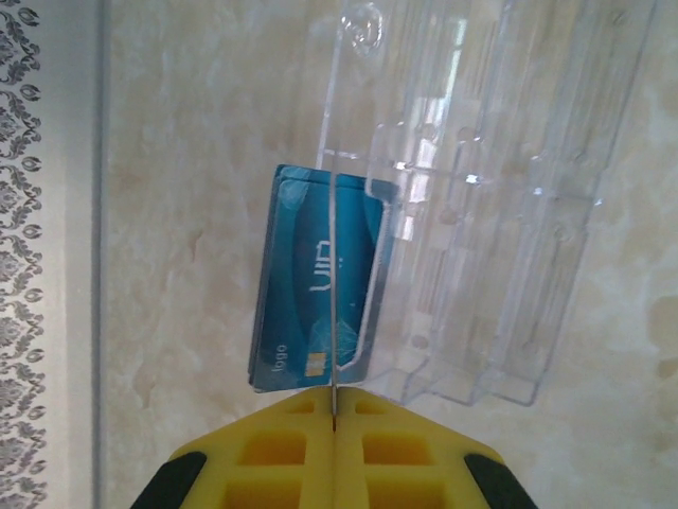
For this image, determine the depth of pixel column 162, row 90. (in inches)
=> I'd say 13.1 inches.
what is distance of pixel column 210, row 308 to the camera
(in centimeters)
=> 33.2 centimeters or so.
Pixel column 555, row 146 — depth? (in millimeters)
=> Pixel column 555, row 146 sits about 205 millimeters away.
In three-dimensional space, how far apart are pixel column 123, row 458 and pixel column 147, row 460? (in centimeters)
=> Straight line: 3.8 centimeters.
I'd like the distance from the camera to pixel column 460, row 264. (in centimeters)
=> Pixel column 460, row 264 sits about 23.4 centimeters away.
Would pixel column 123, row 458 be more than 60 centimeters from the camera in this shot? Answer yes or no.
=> No.
